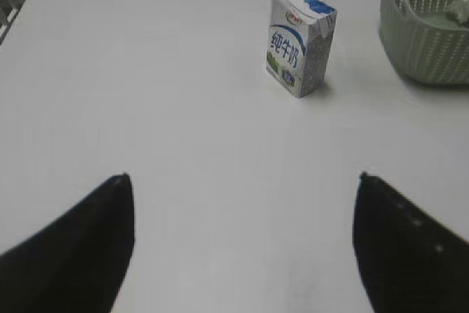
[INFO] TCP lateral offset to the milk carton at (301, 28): Right by 6.3cm.
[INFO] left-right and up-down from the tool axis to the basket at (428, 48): Right by 20.0cm; down by 3.7cm.
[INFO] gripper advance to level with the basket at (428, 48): 33.8cm.
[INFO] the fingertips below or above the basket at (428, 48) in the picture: Below.
